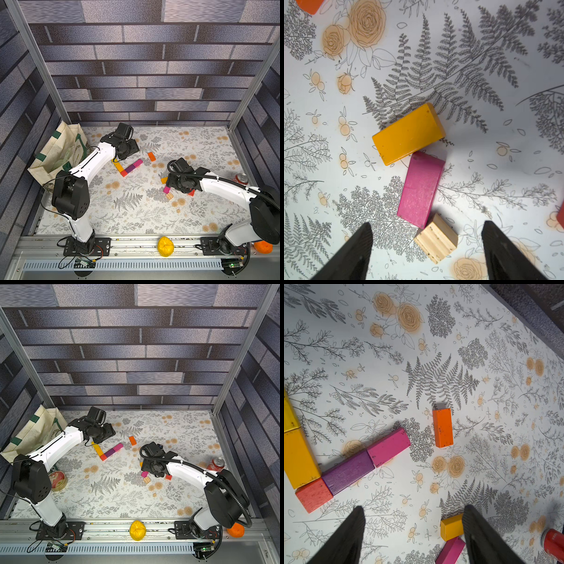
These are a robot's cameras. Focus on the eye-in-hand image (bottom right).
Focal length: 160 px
Quick check: fingertips to the amber block at column 295, row 458, along the approach axis, how far?
1. 8.1 cm
2. 17.4 cm

1. 8.1 cm

How far apart are the jaw tips and the magenta block at column 388, row 446?
1. 13.6 cm
2. 22.6 cm
3. 62.6 cm
4. 37.6 cm

1. 13.6 cm

L/R offset to the short red block at column 313, row 495 from the tips?
1. 11.8 cm right
2. 11.8 cm left

2. 11.8 cm left

Current distance from fingertips to the lone orange block at column 442, row 427?
1. 5.0 cm
2. 9.5 cm
3. 18.1 cm

3. 18.1 cm

Please report the left/right offset of the purple block at column 348, row 471 from the gripper.
1. 8.3 cm left
2. 8.3 cm right

1. 8.3 cm left

Which way should I jog the tool to line it up with the amber block at column 295, row 458, left or right?
1. left
2. right

1. left

